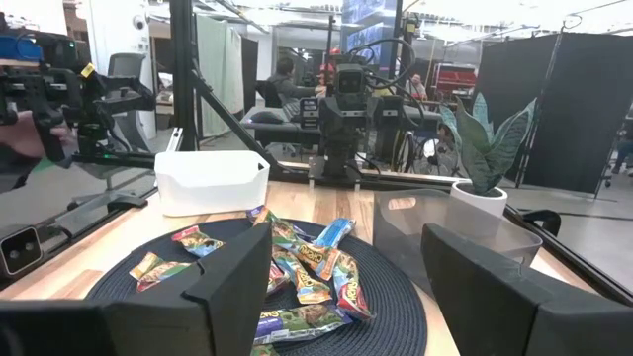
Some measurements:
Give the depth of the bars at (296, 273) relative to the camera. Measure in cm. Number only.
37.4
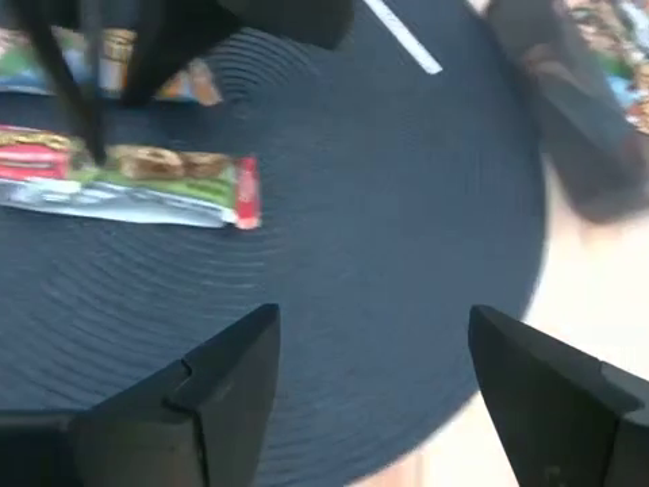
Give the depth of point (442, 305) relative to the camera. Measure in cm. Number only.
22.8
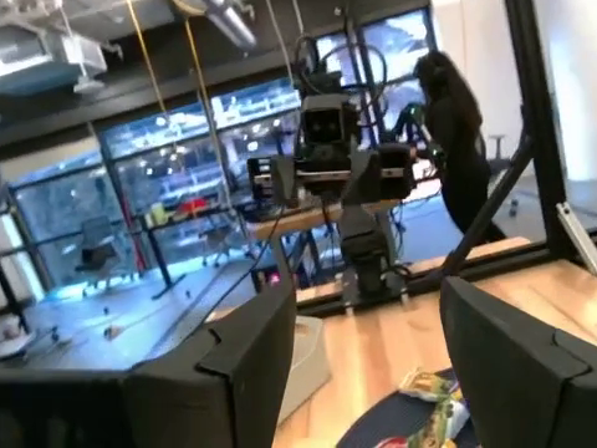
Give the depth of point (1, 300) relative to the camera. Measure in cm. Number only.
404.2
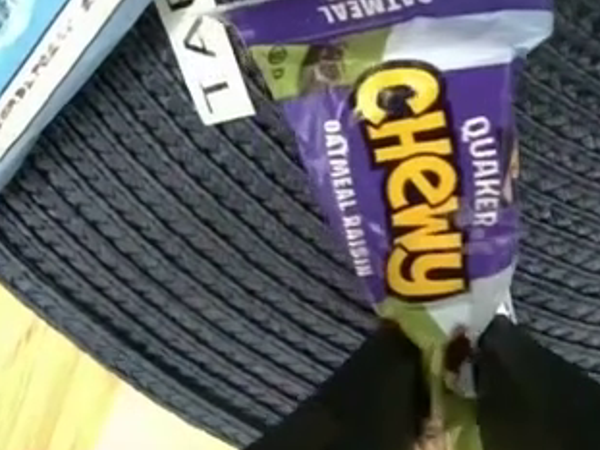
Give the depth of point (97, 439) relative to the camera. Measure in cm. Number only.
14.3
